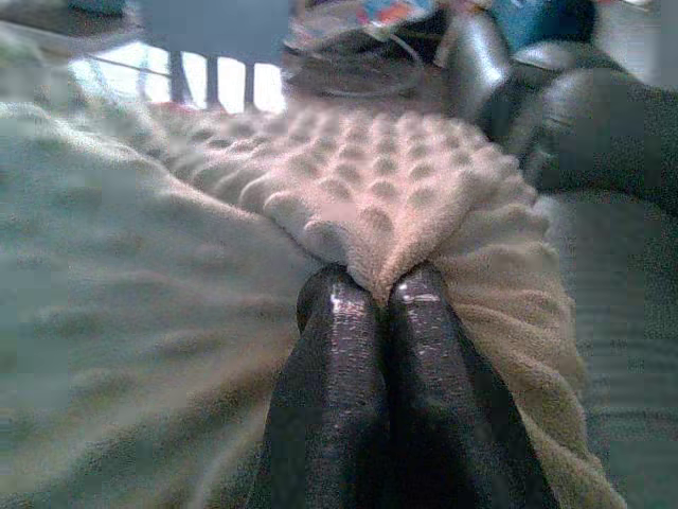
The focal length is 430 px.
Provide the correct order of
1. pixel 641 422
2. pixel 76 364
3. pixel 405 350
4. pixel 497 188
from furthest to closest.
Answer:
pixel 641 422 → pixel 497 188 → pixel 76 364 → pixel 405 350

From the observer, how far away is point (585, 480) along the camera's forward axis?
7.5cm

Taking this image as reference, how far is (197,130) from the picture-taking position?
0.17m

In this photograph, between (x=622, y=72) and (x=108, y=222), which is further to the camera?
(x=622, y=72)

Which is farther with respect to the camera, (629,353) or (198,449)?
(629,353)

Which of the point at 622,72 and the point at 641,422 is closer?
the point at 641,422

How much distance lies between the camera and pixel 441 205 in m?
0.12

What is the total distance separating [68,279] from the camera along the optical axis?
9.9 cm

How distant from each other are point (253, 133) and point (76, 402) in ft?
0.39

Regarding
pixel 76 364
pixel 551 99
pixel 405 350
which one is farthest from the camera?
pixel 551 99

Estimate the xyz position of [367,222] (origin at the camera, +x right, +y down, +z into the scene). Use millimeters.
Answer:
(7, -7, 103)

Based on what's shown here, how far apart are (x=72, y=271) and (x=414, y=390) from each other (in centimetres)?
8.4

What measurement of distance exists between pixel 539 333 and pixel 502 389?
1.79 inches

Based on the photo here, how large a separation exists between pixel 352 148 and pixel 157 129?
2.85 inches

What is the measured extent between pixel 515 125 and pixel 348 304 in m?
1.06

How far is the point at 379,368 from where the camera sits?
0.208ft

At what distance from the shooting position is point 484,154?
170 mm

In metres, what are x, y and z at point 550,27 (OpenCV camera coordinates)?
(0.497, -0.527, 1.009)

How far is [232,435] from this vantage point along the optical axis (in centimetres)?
8.0

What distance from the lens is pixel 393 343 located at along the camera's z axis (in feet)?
0.23

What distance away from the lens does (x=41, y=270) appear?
102mm

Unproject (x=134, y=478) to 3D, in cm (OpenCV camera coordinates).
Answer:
(-3.5, 3.9, 7.4)

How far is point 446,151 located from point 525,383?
0.342ft
